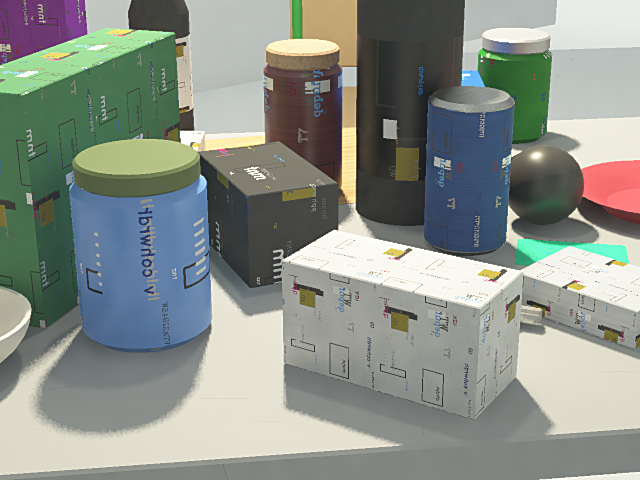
**Question:** Say the depth of the box located at (587, 294). No need to be exact.
**Answer:** 29in.

**Question:** How far back from the lens is the jar located at (519, 76)? No need to be exact.
**Answer:** 45in.

**Question:** Is the camera closer to the point at (222, 200) than to the point at (516, 136)? Write 1 for yes and 0 for no.
**Answer:** 1

**Question:** Is the camera closer to the ball located at (545, 184) than to the point at (205, 27)? Write 1 for yes and 0 for no.
**Answer:** 1

**Question:** Depth to the point at (446, 220), please. No need to be exact.
**Answer:** 34in.

